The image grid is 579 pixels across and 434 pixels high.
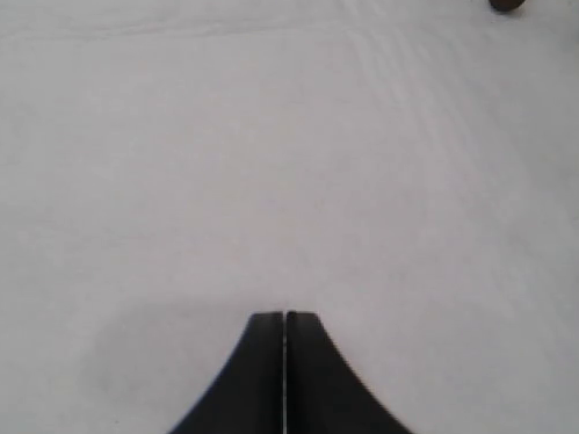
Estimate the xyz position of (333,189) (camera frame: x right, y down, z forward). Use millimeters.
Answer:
(20, -12, 256)

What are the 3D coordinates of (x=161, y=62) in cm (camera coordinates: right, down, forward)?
(-6.5, -7.8, 28.8)

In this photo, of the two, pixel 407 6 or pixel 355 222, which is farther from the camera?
pixel 407 6

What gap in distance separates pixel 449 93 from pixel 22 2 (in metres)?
0.229

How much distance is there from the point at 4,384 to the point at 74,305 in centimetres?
3.4

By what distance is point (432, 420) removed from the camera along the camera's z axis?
0.671 feet

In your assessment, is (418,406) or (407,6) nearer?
(418,406)

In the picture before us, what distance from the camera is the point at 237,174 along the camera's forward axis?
254 millimetres

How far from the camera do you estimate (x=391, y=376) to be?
0.212 meters

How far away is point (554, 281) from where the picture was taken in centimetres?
24.1

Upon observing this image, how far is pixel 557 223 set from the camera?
0.846ft

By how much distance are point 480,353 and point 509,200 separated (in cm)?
7.8

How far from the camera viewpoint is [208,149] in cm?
26.1

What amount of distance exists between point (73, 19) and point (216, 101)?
0.304ft

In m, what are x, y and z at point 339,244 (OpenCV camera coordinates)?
(0.021, 0.011, 0.240)

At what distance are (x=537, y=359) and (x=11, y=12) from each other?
0.296 metres

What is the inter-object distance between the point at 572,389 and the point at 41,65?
270mm

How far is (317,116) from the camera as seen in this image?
0.915 ft

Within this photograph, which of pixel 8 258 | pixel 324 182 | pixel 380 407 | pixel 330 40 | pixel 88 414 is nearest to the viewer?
pixel 380 407

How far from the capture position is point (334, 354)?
0.097m

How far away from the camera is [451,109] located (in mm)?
291

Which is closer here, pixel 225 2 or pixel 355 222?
pixel 355 222

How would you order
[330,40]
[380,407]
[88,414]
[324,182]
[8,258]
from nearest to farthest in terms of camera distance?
[380,407]
[88,414]
[8,258]
[324,182]
[330,40]
